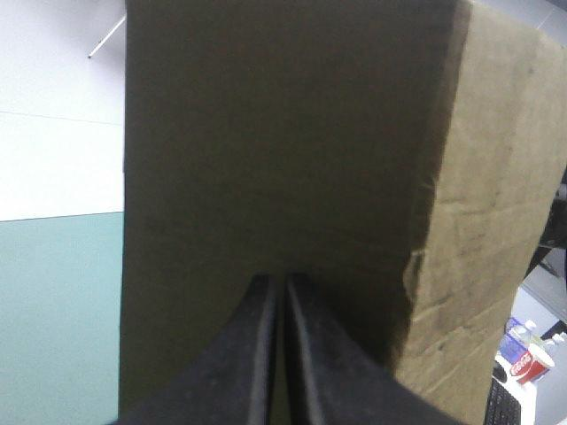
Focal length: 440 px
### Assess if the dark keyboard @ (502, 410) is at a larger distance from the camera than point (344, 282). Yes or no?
yes

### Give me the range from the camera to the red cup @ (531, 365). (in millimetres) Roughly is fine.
1245

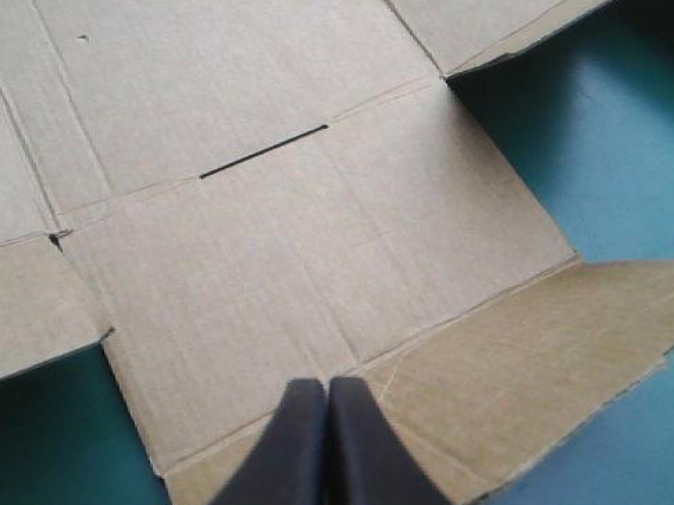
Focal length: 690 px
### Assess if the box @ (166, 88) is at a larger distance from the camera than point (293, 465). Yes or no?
yes

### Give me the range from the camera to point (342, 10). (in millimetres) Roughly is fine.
325

